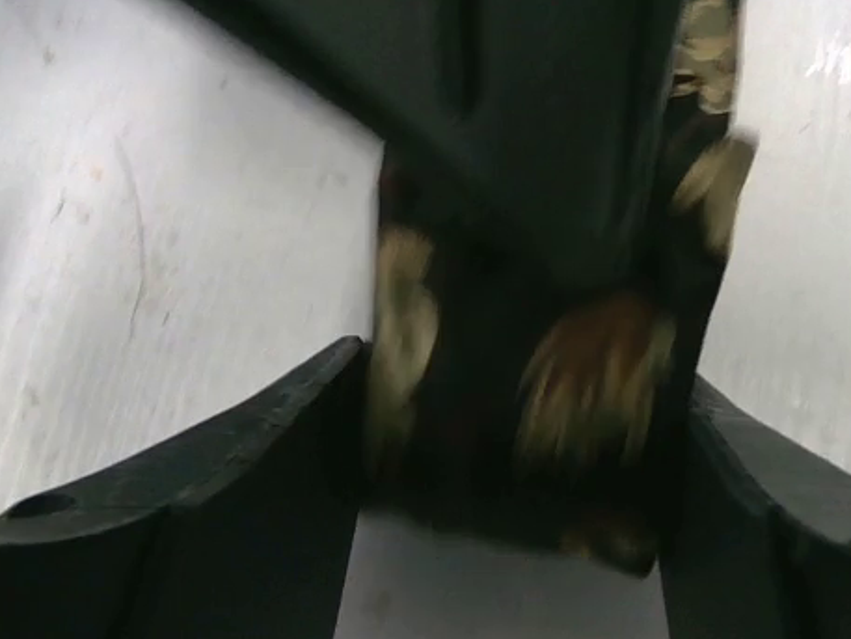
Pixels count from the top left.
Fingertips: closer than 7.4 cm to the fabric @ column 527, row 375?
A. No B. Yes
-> B
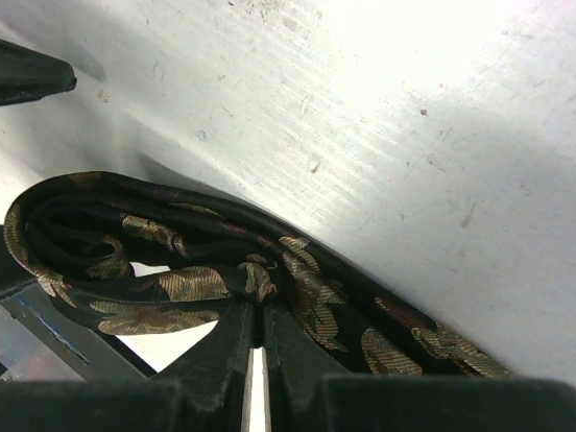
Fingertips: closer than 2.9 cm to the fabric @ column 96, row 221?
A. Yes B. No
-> B
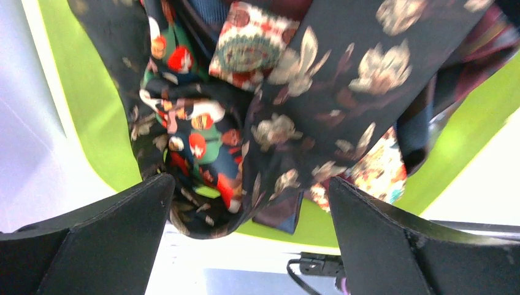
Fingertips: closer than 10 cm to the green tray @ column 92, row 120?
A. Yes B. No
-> B
